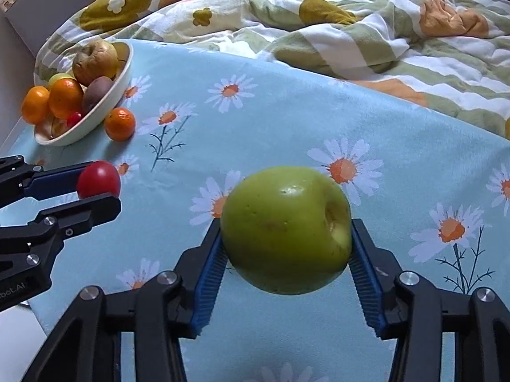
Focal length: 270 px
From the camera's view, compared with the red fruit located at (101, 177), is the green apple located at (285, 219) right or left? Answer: right
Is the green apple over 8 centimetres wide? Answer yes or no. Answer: No
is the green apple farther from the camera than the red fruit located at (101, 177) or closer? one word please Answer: closer
